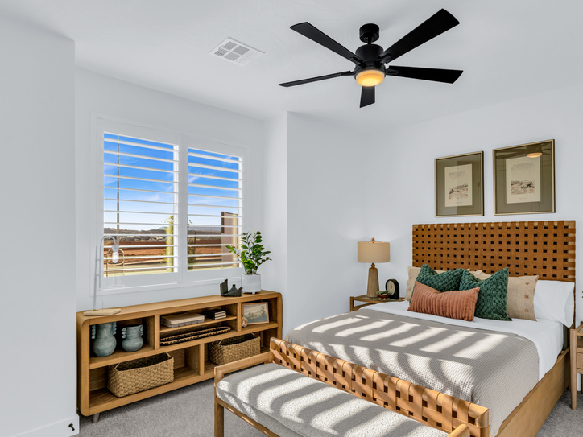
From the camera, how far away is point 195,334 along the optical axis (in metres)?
3.47

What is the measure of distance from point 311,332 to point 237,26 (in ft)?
7.07

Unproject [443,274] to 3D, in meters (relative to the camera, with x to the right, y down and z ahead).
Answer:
(1.41, 0.52, 3.29)

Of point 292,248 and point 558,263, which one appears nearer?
point 558,263

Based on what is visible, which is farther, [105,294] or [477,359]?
[105,294]

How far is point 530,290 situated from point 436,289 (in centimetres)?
77

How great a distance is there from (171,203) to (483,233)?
312cm

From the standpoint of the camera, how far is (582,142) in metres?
3.04

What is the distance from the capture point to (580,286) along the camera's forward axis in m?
2.99

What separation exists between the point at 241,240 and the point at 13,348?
2.17 meters

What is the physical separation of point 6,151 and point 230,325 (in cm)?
227

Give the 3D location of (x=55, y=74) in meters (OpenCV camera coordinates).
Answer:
(-1.56, -0.96, 2.76)

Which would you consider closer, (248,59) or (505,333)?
(505,333)

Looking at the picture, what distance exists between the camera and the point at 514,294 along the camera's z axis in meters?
2.99

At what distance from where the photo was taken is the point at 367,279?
475 cm

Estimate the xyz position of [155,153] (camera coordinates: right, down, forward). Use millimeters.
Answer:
(-1247, -599, 3682)

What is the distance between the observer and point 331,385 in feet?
7.87

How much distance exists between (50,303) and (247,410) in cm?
154

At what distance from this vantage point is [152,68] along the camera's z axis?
3.23 m

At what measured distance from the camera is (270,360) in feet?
9.50

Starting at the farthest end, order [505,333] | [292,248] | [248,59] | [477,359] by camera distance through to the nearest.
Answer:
[292,248], [248,59], [505,333], [477,359]

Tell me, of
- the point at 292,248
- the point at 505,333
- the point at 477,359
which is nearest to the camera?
the point at 477,359

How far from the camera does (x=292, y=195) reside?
4113 mm
